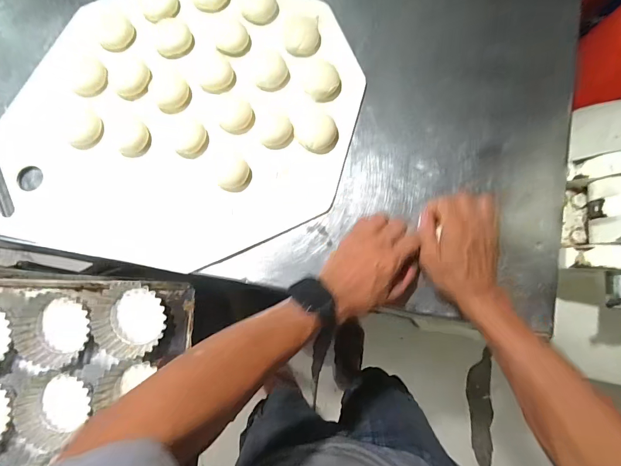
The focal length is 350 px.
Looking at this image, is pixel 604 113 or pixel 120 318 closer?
pixel 120 318

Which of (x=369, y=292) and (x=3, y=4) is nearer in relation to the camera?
(x=369, y=292)

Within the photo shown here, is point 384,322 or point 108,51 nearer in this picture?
point 108,51

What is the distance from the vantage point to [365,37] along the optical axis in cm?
49.2

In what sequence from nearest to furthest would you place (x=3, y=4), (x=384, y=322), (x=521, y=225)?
(x=521, y=225)
(x=3, y=4)
(x=384, y=322)

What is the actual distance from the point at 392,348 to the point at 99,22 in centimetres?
113.2

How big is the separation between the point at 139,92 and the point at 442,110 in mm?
403

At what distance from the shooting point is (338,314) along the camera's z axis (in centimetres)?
37.9

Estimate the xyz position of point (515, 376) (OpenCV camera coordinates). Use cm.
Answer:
(19.8, 13.8, 33.5)

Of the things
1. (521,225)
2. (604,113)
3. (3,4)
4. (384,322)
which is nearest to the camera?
(521,225)

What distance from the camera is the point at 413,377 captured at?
1.184 m

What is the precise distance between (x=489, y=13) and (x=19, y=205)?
2.235ft

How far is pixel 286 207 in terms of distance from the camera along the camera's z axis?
17.53 inches

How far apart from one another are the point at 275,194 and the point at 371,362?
896 mm

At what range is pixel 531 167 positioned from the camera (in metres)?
0.453

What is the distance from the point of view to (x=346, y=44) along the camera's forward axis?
0.470 meters

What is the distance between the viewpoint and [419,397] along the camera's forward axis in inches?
46.82

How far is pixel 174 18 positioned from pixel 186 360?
445 mm

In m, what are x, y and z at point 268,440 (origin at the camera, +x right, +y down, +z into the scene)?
(-0.072, 0.354, 0.591)

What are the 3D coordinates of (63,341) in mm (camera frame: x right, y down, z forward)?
(-343, 150, 482)

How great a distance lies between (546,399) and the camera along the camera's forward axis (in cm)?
30.8

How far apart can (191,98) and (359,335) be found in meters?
0.924

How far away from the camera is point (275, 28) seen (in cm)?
46.6
